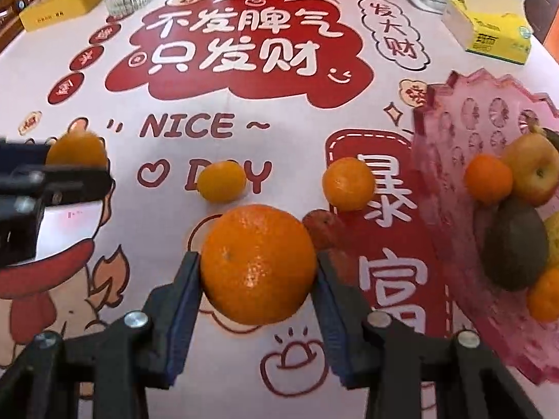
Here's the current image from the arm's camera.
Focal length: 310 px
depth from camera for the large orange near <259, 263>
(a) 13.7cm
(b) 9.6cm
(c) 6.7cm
(b) 9.6cm
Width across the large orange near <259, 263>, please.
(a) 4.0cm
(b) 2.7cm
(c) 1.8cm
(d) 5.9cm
(a) 4.0cm
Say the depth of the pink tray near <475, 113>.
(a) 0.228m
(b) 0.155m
(a) 0.228m
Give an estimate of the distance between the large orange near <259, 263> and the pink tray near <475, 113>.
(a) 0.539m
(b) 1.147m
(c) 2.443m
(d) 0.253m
(d) 0.253m
